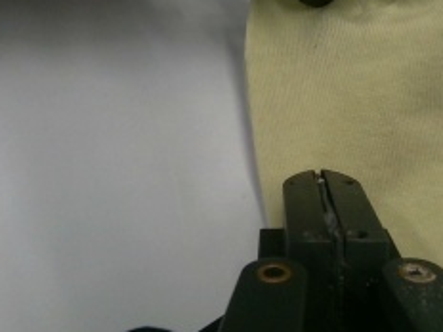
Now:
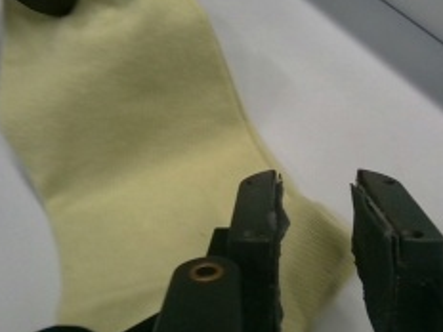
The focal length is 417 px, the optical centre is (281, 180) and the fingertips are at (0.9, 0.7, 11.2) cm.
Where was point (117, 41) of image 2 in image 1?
[411, 39]
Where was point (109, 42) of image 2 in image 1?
[403, 40]
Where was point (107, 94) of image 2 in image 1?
[385, 102]
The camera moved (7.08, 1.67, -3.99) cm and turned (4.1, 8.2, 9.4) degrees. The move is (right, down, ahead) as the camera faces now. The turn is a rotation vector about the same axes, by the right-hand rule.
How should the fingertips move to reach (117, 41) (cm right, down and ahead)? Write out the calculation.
Same point in image 1: (411, 39)
Lens distortion: small
Corrected for the turn = (411, 39) rotated by (-4.1, -8.2, -9.4) degrees = (325, 62)
Disparity in x = 325 − 117 = 208 px
Pixels from centre = 325 − 281 = 44 px
Depth = (focal length × move right − pixels from centre × move ahead) ÷ disparity = (417 × 7.08 − 44 × (-3.99)) ÷ 208 = (2952.36 − (-175.56)) ÷ 208 = 3127.92 ÷ 208 = 15.0 cm
Right of the camera = (x − centre x) × depth ÷ focal length = (117 − 281) × 15.0 ÷ 417 = -5.9 cm
Down from the camera = (y − centre y) × depth ÷ focal length = (41 − 180) × 15.0 ÷ 417 = -5.0 cm
Offset = (right, down, depth) − fingertips = (-5.9, -5.0, 15.0) − (0.9, 0.7, 11.2) = (-6.8, -5.7, 3.8) cm
Between the fingers? no
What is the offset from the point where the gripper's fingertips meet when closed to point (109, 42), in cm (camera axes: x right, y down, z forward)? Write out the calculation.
Same point in image 1: (403, 40)
Lens distortion: small
Corrected for the turn = (403, 40) rotated by (-4.1, -8.2, -9.4) degrees = (318, 63)
Disparity in x = 318 − 109 = 209 px
Pixels from centre = 318 − 281 = 37 px
Depth = (focal length × move right − pixels from centre × move ahead) ÷ disparity = (417 × 7.08 − 37 × (-3.99)) ÷ 209 = (2952.36 − (-147.63)) ÷ 209 = 3099.99 ÷ 209 = 14.8 cm
Right of the camera = (x − centre x) × depth ÷ focal length = (109 − 281) × 14.8 ÷ 417 = -6.1 cm
Down from the camera = (y − centre y) × depth ÷ focal length = (42 − 180) × 14.8 ÷ 417 = -4.9 cm
Offset = (right, down, depth) − fingertips = (-6.1, -4.9, 14.8) − (0.9, 0.7, 11.2) = (-7.0, -5.6, 3.6) cm
Between the fingers? no
